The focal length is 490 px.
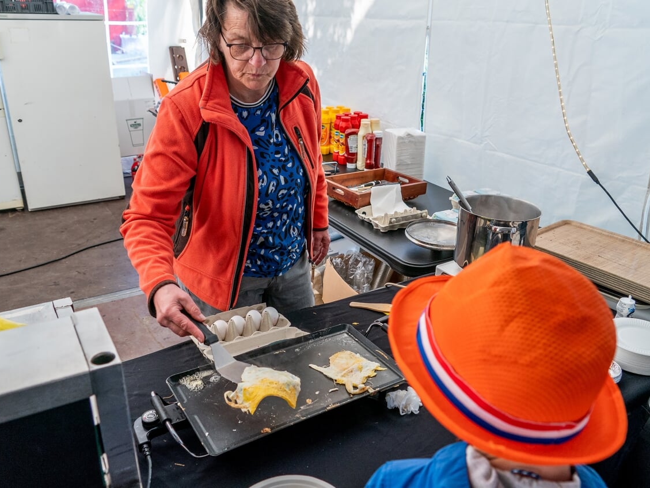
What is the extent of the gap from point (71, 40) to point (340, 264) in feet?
11.0

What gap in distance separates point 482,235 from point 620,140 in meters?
0.93

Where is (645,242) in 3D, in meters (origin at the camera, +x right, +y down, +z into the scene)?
(1.22, 0.00, 1.83)

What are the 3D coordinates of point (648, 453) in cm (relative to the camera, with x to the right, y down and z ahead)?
(86, 55, 127)

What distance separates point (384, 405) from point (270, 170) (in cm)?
81

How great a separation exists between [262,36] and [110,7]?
5.89 metres

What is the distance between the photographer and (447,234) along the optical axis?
214cm

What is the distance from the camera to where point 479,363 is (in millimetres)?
580

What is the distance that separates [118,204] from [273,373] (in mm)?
4361

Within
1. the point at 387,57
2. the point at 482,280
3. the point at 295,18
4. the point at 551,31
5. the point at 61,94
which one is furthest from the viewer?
the point at 61,94

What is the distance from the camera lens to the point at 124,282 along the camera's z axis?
371 cm

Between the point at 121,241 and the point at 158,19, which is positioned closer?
the point at 121,241

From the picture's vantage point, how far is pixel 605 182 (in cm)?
208

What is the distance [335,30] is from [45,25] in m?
2.58

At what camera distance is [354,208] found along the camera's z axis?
96.3 inches

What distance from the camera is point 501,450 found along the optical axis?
57 cm

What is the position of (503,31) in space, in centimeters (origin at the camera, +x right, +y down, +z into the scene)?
(87, -103, 235)

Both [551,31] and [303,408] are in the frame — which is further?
[551,31]

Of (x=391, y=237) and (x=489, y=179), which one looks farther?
(x=489, y=179)

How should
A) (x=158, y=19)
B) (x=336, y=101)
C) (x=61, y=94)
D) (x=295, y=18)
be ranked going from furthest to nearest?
(x=158, y=19) → (x=61, y=94) → (x=336, y=101) → (x=295, y=18)

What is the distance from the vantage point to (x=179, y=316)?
121 cm

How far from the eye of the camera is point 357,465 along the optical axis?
1033 millimetres

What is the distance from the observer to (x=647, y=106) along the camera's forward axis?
6.20 feet
